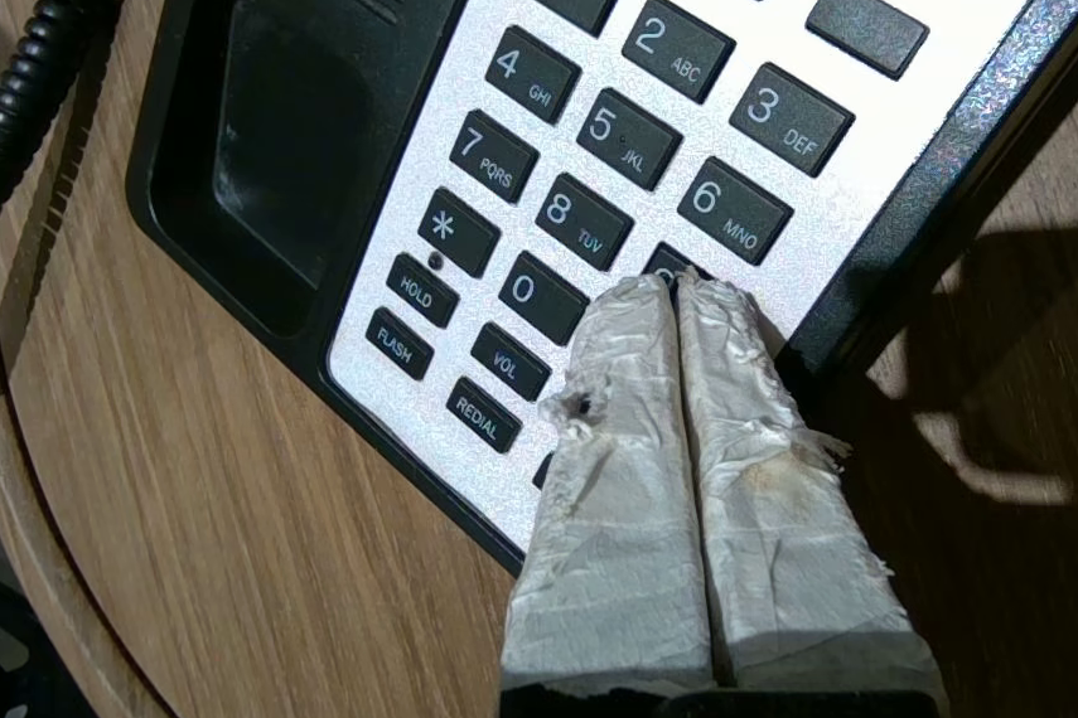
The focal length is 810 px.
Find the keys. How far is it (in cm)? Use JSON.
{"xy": [622, 134], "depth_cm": 12.0}
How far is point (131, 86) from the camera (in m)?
0.211
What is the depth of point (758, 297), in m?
0.116
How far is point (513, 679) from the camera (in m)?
0.069
